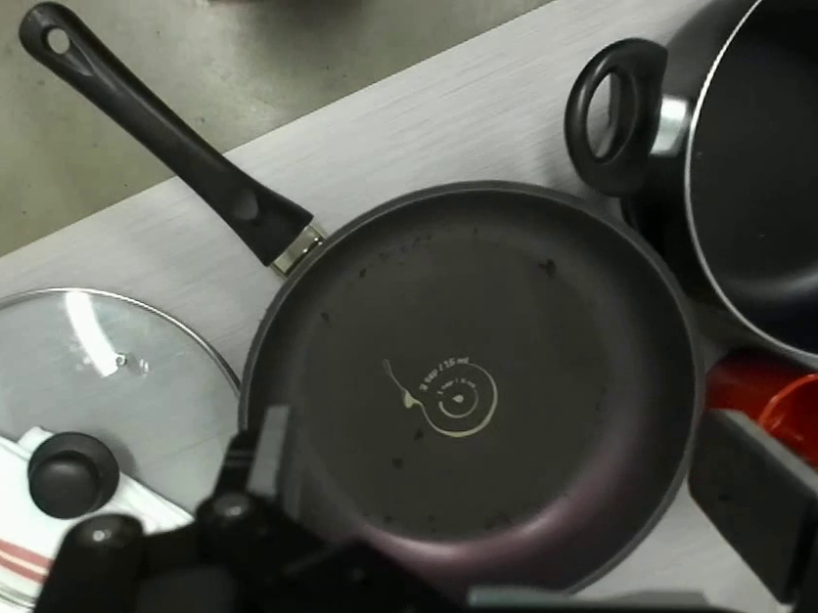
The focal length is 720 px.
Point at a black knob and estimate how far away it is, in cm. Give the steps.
Position in the image: (72, 467)
Edge pixels: (29, 481), (117, 467)
Size in pixels = sqrt((117 - 29)**2 + (481 - 467)**2) = 89 px
True size ~ 5.5 cm
Distance = focal length * true size / size in pixels = 720 * 5.5 / 89 = 44.5 cm
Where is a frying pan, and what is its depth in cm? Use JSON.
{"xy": [473, 350], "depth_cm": 51.4}
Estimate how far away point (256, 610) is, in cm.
11.6
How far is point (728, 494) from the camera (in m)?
0.146
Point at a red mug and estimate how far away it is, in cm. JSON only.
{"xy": [816, 409], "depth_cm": 50.9}
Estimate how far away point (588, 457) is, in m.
0.543
